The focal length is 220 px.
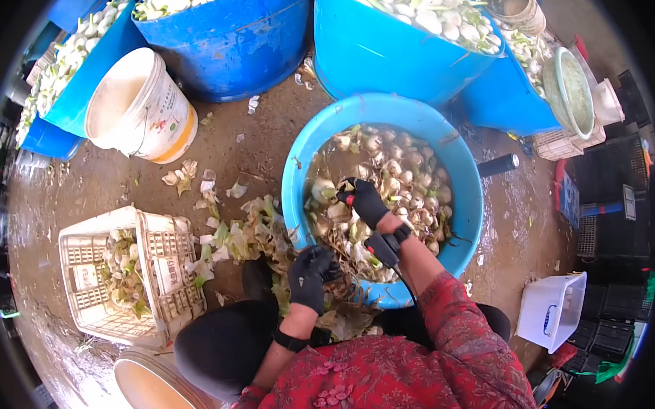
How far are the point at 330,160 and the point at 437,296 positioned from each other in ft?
1.397

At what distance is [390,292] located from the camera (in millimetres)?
521

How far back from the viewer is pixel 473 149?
75.6cm

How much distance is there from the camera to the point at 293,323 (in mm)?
309

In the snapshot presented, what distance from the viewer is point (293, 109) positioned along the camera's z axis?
2.346 feet

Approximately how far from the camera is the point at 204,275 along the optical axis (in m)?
0.610

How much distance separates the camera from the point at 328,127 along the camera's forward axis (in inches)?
21.89

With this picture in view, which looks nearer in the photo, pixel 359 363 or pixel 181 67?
pixel 359 363

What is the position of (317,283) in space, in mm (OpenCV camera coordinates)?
(-15, 121, 329)

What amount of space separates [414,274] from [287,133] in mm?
572

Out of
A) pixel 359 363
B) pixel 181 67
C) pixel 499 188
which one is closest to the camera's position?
pixel 359 363

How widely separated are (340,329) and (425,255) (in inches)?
13.79

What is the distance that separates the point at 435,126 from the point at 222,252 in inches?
28.39

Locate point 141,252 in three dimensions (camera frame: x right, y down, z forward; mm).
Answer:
(-403, 99, 352)

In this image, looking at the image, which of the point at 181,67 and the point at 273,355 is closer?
the point at 273,355

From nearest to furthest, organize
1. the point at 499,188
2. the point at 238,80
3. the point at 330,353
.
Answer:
the point at 330,353 < the point at 238,80 < the point at 499,188

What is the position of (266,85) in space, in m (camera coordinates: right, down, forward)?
(-0.212, -0.420, 0.686)

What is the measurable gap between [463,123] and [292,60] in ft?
2.336

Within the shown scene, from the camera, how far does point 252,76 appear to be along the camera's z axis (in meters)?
0.613

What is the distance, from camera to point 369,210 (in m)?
0.423

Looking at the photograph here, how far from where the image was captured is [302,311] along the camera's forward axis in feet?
1.025

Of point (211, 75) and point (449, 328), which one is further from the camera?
point (211, 75)

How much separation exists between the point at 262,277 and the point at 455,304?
514 mm
